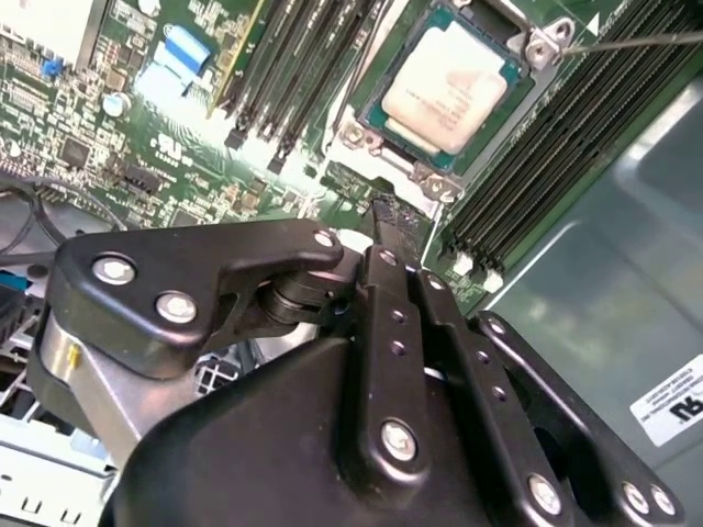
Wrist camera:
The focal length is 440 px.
What is the distance between the camera and the spot at (583, 232)?
0.208m
what is the distance from camera to the spot at (338, 152) minus the distance to the spot at (444, 438)
0.122m
If I'm looking through this camera, how far away is the spot at (53, 78)?
0.188m
Determine the distance from the spot at (583, 232) to the spot at (271, 142).
0.153m
Give me the depth of the spot at (671, 359).
0.145m
In this picture, how far from the camera is the spot at (160, 119)?
0.197m
In this picture, how far from the camera is the spot at (271, 142)?
0.198m
